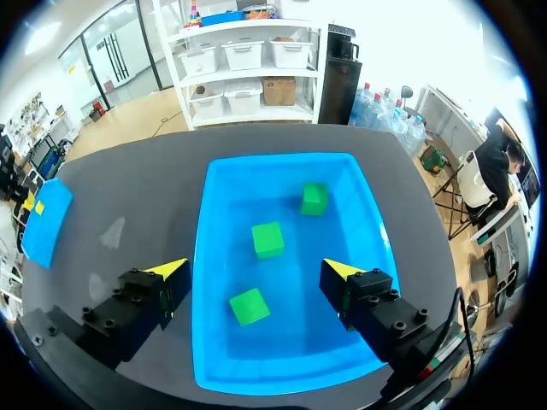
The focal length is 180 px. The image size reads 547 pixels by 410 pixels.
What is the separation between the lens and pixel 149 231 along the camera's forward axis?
0.754 ft

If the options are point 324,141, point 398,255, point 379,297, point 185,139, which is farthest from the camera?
point 185,139

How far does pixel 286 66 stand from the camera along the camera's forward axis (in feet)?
3.382

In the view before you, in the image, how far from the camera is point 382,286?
0.063 metres

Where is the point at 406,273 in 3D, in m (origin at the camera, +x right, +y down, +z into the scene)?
(0.196, 0.102, 0.173)

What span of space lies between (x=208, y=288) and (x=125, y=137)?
2558 millimetres

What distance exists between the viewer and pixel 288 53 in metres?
0.935

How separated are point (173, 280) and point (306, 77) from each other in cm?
172.6

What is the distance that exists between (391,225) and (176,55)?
1599 mm

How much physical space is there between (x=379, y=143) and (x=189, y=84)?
4.365 ft

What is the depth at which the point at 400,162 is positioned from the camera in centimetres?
28.2

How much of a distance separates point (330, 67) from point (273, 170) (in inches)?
54.65

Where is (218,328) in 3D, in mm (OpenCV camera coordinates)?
(-44, 128, 142)

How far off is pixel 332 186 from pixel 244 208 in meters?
0.119

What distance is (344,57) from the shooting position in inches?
38.69

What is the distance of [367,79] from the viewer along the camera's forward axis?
1220 millimetres

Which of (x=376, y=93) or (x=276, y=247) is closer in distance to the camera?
(x=276, y=247)

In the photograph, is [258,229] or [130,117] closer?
[258,229]

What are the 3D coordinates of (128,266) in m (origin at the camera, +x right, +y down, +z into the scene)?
(-0.197, 0.099, 0.198)

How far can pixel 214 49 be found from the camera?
93.0 cm

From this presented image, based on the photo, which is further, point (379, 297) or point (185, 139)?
point (185, 139)

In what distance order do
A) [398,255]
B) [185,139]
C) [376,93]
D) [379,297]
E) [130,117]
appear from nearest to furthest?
[379,297], [398,255], [185,139], [376,93], [130,117]

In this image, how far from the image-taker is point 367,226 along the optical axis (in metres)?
0.159
